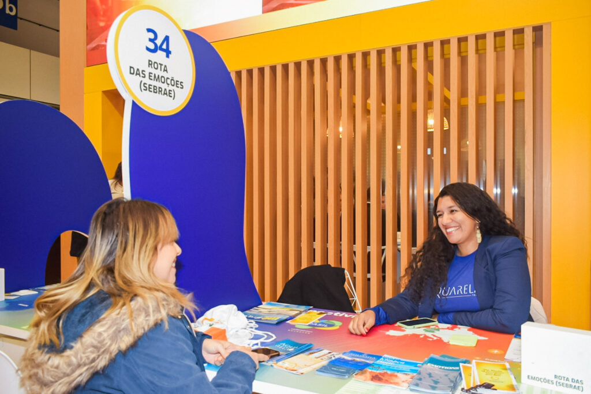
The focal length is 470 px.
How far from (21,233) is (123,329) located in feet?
8.59

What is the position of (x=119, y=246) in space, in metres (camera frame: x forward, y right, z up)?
(1.29, -0.48, -0.14)

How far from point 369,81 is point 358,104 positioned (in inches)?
61.1

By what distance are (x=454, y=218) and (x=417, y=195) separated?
4.26 ft

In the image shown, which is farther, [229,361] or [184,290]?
[184,290]

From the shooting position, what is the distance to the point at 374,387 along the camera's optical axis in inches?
54.7

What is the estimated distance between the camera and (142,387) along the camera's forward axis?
118 cm

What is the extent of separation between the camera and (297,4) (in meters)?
4.13

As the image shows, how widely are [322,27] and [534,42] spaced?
5.57 feet

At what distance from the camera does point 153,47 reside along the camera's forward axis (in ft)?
6.56

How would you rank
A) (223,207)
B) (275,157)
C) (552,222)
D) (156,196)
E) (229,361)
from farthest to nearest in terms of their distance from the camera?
(275,157), (552,222), (223,207), (156,196), (229,361)

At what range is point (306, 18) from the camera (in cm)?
404

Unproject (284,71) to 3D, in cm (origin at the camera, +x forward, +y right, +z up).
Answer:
(430, -10, 115)

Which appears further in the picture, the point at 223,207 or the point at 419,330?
the point at 223,207

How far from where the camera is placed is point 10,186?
3.23 metres

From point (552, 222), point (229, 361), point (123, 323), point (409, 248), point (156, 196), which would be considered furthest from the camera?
point (409, 248)

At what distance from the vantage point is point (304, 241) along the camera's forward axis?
4.15 meters

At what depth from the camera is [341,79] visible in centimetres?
402

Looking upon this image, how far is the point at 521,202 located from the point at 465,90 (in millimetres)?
1707

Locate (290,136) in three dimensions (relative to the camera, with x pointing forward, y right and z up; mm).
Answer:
(4215, -44, 541)

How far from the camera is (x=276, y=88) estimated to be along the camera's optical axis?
14.6 ft

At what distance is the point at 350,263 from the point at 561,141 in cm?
181

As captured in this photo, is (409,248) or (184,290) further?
(409,248)
